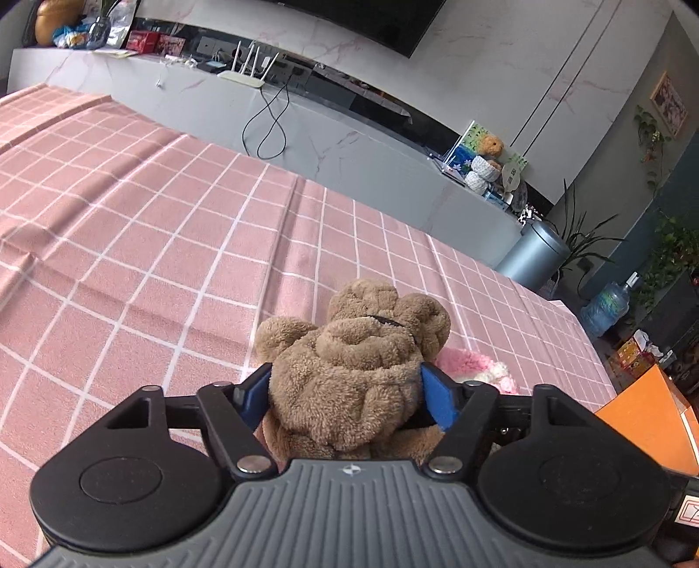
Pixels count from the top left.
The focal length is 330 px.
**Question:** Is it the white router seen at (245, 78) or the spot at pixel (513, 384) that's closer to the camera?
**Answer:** The spot at pixel (513, 384).

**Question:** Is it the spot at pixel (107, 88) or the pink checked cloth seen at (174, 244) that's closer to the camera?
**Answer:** The pink checked cloth seen at (174, 244).

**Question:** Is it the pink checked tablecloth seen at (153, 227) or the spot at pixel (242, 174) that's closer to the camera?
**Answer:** The pink checked tablecloth seen at (153, 227).

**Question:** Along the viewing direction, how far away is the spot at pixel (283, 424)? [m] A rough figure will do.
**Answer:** 0.11m.

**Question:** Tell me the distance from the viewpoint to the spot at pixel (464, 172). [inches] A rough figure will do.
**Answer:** 60in.

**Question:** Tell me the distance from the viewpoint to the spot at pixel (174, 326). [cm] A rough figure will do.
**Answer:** 16cm.

